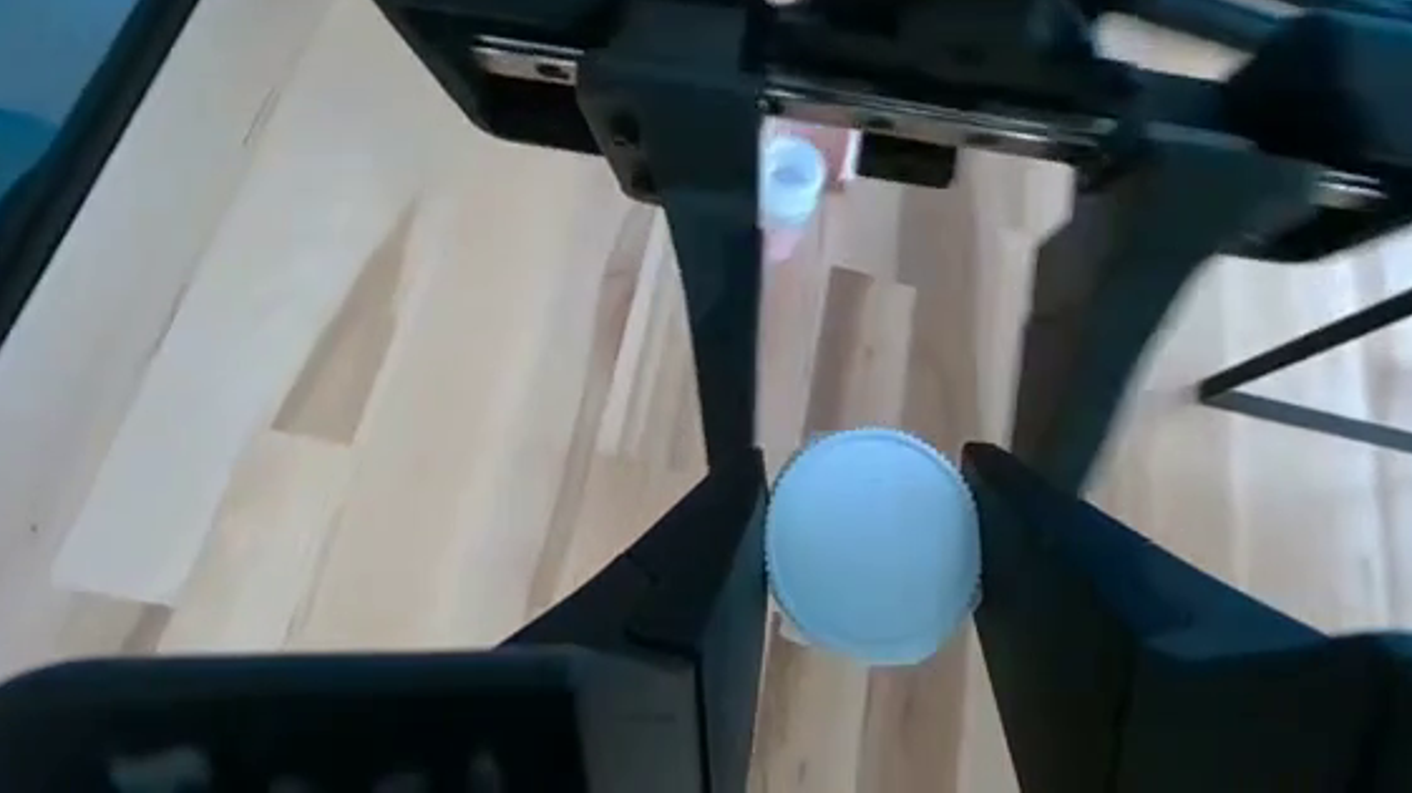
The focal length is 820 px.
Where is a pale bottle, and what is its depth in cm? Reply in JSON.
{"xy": [869, 547], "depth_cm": 9.1}
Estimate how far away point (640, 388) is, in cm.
36.3
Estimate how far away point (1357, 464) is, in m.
0.433
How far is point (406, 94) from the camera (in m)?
0.386
